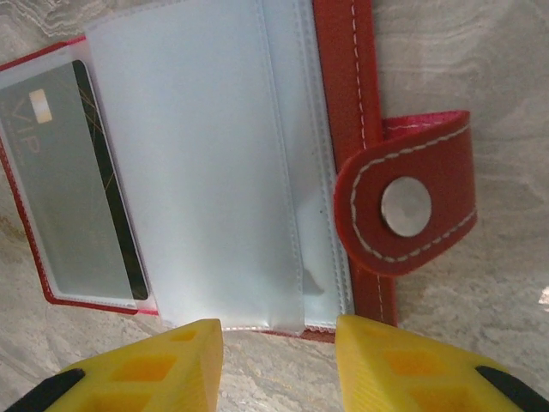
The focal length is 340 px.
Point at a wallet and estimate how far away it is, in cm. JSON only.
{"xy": [204, 162], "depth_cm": 9.8}
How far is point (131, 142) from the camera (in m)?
0.11
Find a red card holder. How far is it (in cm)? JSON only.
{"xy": [424, 149], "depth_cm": 5.8}
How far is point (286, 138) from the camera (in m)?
0.09
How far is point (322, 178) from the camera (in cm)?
9.0
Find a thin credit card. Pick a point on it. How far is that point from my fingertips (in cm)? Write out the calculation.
Where the fingertips would meet: at (279, 333), depth ≈ 9.3 cm
Thin credit card: at (54, 137), depth ≈ 12.3 cm
Forward = object depth − fingertip depth = 12.3 − 9.3 = 3.0 cm
Right of the fingertips ≈ -8.3 cm
Down from the fingertips ≈ -6.1 cm
Total distance = √(forward² + right² + down²) = √(3.0² + (-8.3)² + (-6.1)²) = 10.7 cm
